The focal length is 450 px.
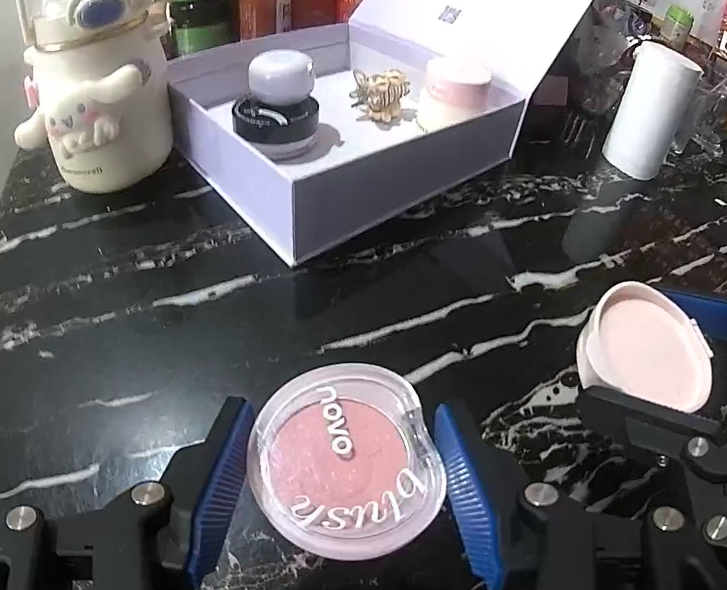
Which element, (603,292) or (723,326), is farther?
(603,292)

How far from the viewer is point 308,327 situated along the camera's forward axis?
0.753 ft

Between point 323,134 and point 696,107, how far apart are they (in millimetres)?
440

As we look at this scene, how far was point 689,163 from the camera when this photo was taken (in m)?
0.431

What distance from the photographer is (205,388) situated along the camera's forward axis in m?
0.200

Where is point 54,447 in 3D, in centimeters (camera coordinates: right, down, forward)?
(-14.6, 7.4, 16.7)

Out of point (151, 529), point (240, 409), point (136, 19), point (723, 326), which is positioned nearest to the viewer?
point (151, 529)

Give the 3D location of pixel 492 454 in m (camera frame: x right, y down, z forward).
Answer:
(0.029, 0.036, 0.094)

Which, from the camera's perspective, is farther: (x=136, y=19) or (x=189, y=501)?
(x=136, y=19)

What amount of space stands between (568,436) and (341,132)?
0.933ft

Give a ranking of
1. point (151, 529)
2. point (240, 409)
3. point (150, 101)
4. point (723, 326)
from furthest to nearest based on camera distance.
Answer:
1. point (150, 101)
2. point (723, 326)
3. point (240, 409)
4. point (151, 529)

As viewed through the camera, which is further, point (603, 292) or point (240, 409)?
point (603, 292)

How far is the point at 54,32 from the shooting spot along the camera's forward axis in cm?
18.5

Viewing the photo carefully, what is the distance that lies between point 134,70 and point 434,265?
0.213 metres

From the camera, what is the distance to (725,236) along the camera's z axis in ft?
1.101

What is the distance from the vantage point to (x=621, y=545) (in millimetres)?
65

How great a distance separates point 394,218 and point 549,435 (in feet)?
0.548

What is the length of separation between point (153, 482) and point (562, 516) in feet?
0.261

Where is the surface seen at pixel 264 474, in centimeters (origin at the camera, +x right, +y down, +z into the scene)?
(-2.5, 4.6, 10.7)

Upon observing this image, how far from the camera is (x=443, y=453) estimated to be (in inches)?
4.38

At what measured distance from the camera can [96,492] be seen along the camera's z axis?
15.8cm

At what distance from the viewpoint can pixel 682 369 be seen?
0.450ft

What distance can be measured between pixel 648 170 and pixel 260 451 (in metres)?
0.439
